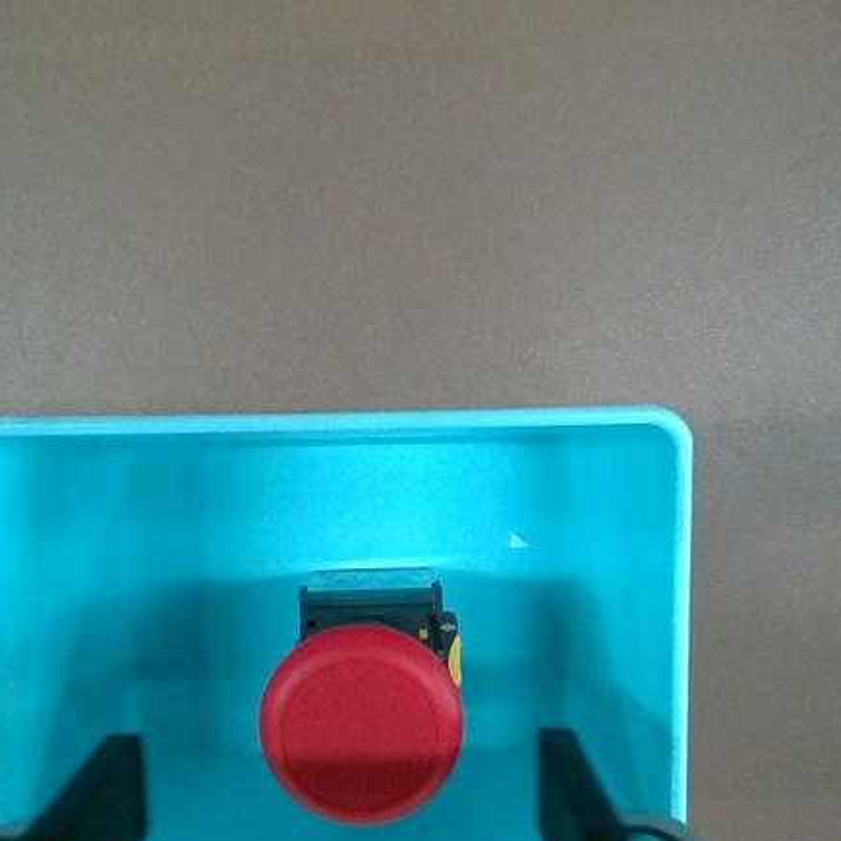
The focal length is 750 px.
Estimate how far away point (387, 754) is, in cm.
15.0
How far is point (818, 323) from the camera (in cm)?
21.3
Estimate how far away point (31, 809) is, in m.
0.164
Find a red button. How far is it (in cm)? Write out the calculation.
Position in the image: (360, 710)
Edges: (261, 725), (463, 725)
Size in the image = 463 - 261 = 202 px
Real size ≈ 4.1 cm
Distance from the camera = focal length · real size / size in the image = 750 · 4.1 / 202 = 15.2 cm
